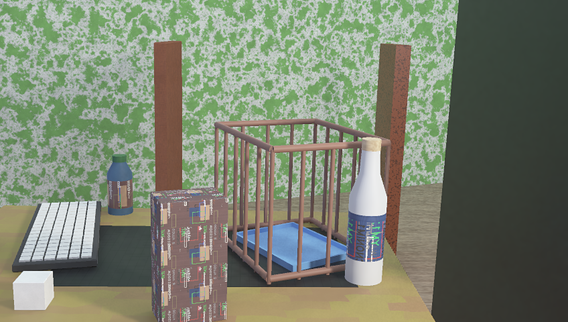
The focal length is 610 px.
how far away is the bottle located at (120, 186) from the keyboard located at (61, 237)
Somewhere around 204 mm.
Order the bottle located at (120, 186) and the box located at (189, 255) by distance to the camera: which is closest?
Going with the box.
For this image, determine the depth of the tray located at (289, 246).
About 1120 mm from the camera.
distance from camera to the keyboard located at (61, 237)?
The keyboard located at (61, 237) sits about 1095 mm away.
